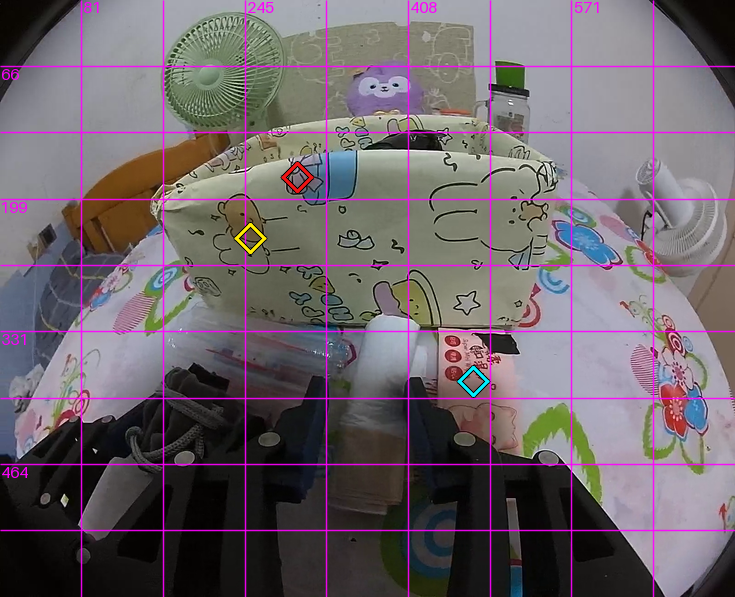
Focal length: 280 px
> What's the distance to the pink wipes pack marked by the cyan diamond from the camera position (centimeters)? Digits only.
12.2
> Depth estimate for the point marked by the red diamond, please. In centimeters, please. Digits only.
9.7
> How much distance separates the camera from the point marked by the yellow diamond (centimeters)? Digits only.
11.9
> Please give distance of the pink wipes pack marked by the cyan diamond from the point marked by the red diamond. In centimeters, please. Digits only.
11.5
